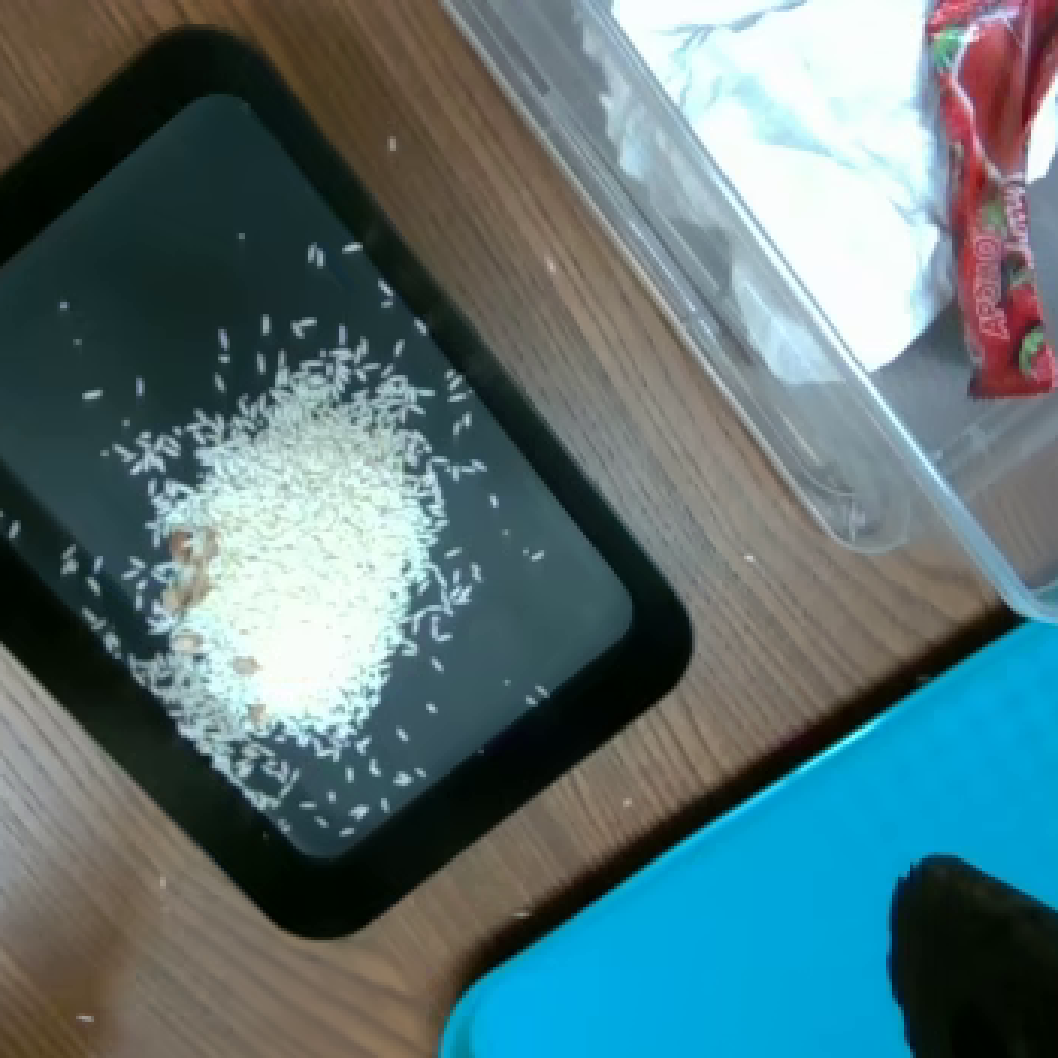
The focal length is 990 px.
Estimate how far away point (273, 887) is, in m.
0.395
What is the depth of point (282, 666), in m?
0.377
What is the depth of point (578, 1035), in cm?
42.0
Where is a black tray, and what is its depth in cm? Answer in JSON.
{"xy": [80, 288], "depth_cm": 34.3}
